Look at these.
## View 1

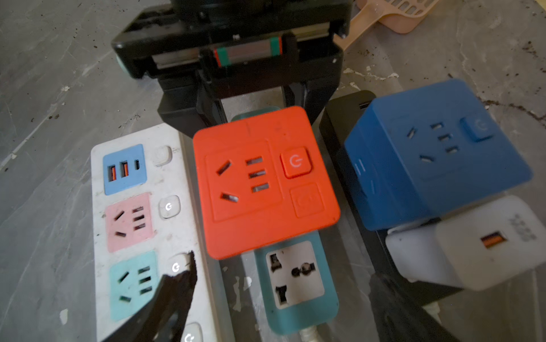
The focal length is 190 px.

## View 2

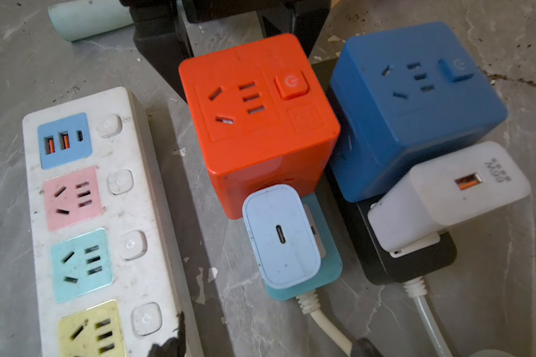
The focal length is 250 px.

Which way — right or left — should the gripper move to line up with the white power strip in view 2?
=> left
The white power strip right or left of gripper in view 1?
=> left
